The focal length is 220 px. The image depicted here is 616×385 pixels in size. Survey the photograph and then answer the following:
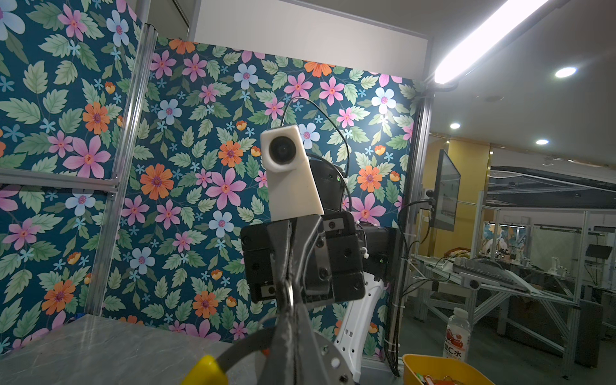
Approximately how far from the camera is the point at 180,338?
0.66m

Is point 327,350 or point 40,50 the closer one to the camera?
point 327,350

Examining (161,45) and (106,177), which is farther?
(161,45)

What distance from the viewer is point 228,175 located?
0.77 meters

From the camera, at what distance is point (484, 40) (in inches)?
20.53

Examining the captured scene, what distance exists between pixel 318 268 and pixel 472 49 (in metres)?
0.71

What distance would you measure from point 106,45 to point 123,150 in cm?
30.0

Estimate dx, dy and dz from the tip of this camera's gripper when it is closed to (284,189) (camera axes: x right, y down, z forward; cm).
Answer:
(-1.0, -5.6, 10.8)

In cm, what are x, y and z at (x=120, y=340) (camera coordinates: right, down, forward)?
(-49.8, 38.7, 61.0)

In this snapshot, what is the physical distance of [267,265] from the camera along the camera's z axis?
0.627 feet

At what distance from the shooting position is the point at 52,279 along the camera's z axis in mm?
606

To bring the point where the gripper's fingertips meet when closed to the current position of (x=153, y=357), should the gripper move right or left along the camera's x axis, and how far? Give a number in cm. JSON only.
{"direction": "left", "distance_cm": 37.6}

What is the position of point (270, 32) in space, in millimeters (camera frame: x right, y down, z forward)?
(-102, -612, 869)

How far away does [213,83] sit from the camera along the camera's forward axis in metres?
0.78

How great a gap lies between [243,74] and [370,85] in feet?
1.51

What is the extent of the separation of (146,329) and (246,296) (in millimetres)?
310

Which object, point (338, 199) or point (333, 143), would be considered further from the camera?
point (333, 143)

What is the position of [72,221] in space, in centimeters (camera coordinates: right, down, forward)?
(-66.2, 7.3, 63.6)

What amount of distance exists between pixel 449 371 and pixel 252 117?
1015mm

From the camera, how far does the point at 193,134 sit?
779mm

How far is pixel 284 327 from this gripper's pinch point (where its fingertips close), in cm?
1.8

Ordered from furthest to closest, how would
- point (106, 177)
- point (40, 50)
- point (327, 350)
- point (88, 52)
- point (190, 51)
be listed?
1. point (190, 51)
2. point (106, 177)
3. point (88, 52)
4. point (40, 50)
5. point (327, 350)

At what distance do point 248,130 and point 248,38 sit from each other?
37.5 centimetres

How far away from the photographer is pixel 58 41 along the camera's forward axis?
0.53 m

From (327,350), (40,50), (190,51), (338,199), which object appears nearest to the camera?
(327,350)

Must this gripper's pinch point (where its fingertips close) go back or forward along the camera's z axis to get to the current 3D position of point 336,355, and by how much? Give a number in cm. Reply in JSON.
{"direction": "back", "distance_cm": 2.9}

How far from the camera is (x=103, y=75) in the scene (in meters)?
0.65
